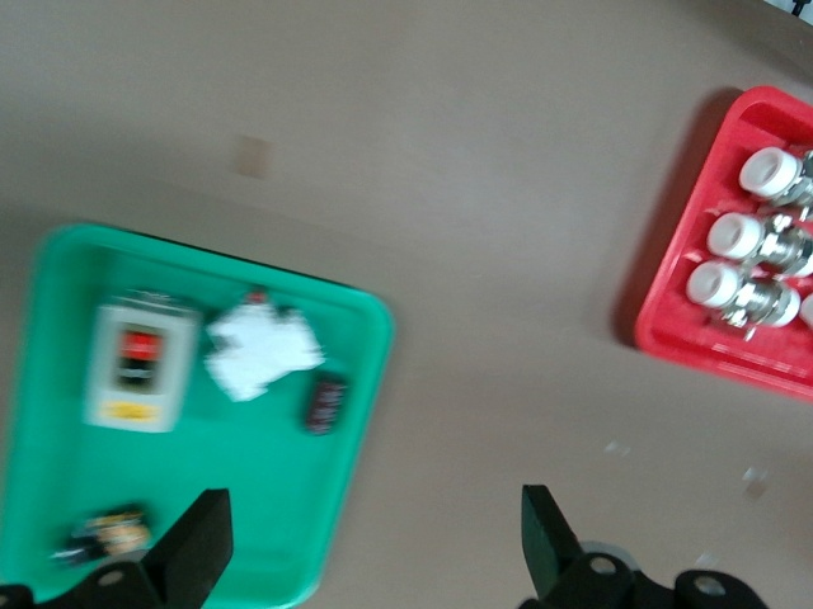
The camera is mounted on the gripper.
What about the green tray @ x=71, y=468, within 0.7 m of the jaw tips? Format: JSON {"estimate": true}
